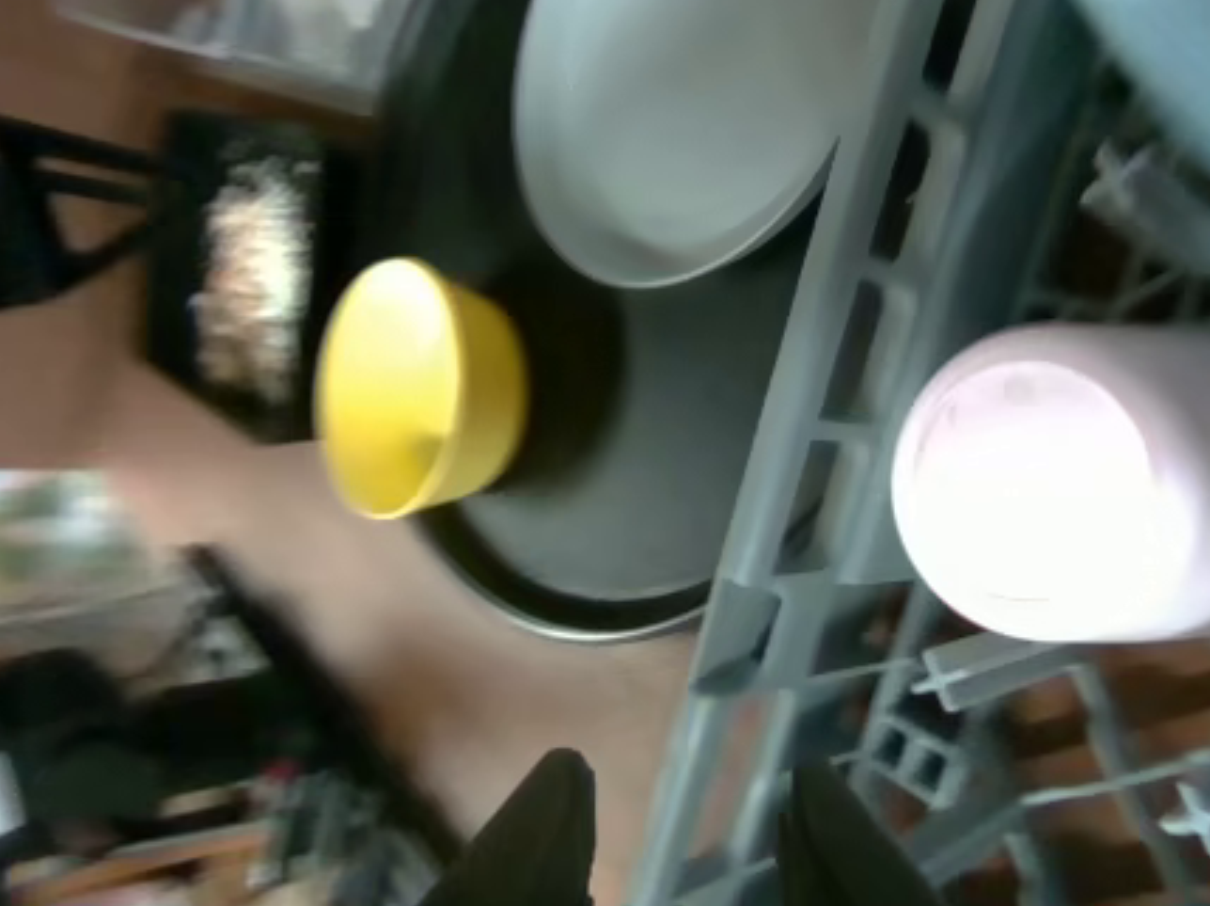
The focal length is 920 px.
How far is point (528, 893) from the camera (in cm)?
6.4
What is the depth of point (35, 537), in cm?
221.0
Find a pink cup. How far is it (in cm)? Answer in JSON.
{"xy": [1098, 478], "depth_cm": 16.0}
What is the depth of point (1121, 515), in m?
0.16
